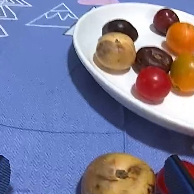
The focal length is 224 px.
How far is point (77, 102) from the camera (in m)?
0.208
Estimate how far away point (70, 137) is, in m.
0.180
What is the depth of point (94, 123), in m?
0.192
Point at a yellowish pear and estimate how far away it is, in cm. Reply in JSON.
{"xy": [118, 186], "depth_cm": 11.9}
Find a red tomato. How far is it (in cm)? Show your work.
Position in the image: (152, 83)
Edges: (137, 75), (167, 95)
Apparent size = sqrt((167 - 137)^2 + (95 - 75)^2) = 36 px
True size: about 3.2 cm
Depth = focal length * true size / apparent size = 224 * 3.2 / 36 = 19.9 cm
